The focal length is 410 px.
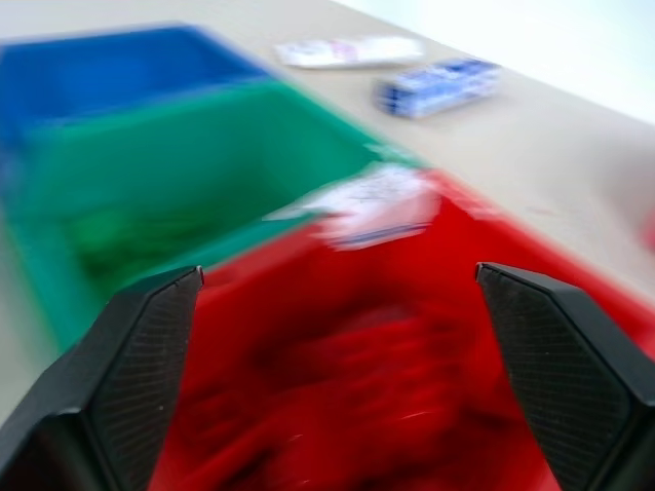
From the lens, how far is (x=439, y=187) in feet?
0.651

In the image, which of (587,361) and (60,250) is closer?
(587,361)

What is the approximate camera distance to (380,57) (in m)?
0.497

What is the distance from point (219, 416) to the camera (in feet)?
0.480

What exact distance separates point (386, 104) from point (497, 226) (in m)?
0.269

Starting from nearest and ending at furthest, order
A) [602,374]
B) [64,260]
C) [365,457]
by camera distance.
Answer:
1. [602,374]
2. [365,457]
3. [64,260]

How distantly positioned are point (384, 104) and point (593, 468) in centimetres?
39.5

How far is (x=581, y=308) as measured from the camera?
0.233 feet

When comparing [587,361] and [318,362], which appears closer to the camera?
[587,361]

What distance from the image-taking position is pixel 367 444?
14.6cm

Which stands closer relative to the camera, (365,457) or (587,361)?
(587,361)

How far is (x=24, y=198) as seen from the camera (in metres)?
0.197

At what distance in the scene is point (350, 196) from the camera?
185mm

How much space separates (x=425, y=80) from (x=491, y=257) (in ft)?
0.958

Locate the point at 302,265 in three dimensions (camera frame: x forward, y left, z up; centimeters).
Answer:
(16.3, 1.0, -0.8)

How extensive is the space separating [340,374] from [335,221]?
0.062 m

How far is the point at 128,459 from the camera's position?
62mm

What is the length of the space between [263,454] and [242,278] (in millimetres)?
61

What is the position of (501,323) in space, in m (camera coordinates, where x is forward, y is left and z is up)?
(0.091, -0.039, -0.017)

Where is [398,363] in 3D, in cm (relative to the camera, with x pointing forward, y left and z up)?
(16.8, -2.9, -4.9)

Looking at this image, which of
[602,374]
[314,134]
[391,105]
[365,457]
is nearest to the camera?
[602,374]

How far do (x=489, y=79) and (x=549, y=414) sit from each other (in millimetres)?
487

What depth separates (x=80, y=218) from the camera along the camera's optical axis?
21.5 centimetres
